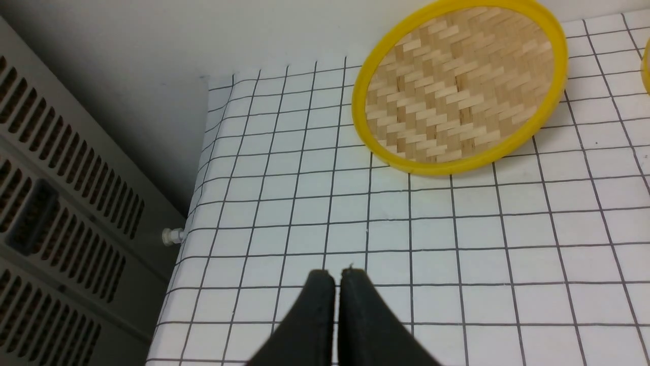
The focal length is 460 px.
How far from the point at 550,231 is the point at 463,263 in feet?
0.306

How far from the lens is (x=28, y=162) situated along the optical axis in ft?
1.850

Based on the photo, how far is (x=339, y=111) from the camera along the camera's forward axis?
0.657 meters

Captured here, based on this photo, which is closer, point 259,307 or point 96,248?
point 259,307

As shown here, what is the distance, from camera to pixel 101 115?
0.852 meters

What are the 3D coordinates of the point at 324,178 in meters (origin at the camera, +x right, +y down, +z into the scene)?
(-0.003, -0.013, 0.587)

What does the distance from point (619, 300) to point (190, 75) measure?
2.211 ft

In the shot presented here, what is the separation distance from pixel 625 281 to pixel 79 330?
2.145 ft

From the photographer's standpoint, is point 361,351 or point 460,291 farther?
point 460,291

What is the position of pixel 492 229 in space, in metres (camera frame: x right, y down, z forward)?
(0.175, 0.043, 0.487)

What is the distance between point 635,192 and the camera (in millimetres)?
472

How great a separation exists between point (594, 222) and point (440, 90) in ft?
0.801

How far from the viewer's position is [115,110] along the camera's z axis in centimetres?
84.1

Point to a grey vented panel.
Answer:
[60, 203]

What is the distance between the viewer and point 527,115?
1.656ft

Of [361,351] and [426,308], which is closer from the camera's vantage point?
[361,351]

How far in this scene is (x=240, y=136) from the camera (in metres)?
0.676

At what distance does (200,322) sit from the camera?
505 millimetres

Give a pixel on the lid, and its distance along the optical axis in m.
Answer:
(459,86), 0.589 m
